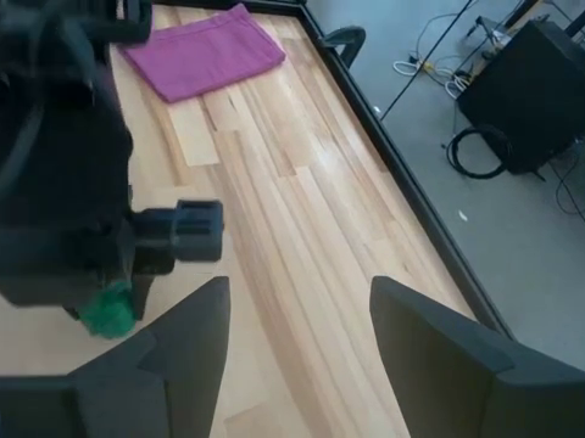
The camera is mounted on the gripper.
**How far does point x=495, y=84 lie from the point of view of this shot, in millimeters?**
It's about 2293 mm away.

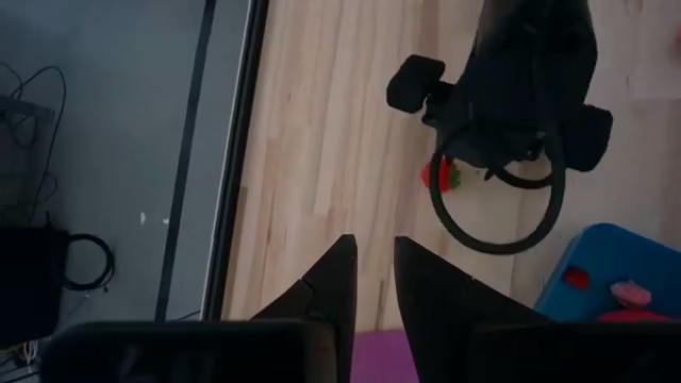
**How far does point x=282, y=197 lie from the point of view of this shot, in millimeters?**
It's about 502 mm away.

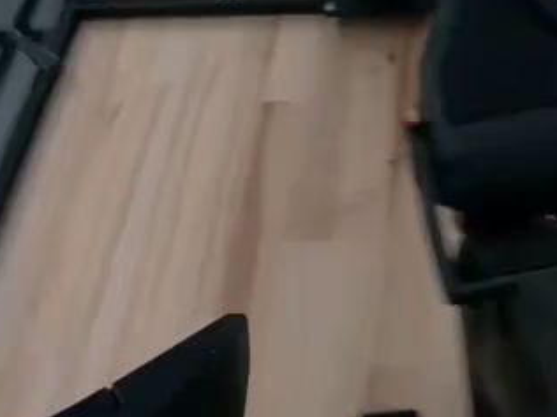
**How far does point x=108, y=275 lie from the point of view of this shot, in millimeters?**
It's about 558 mm away.

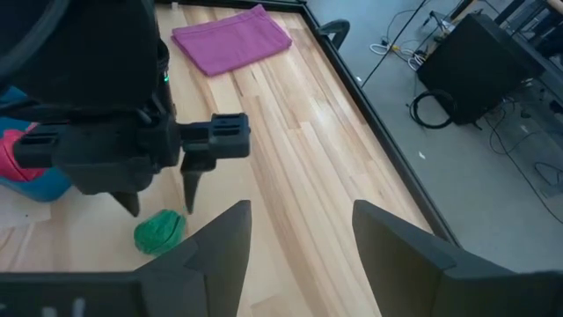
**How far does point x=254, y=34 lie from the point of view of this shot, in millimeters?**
It's about 596 mm away.

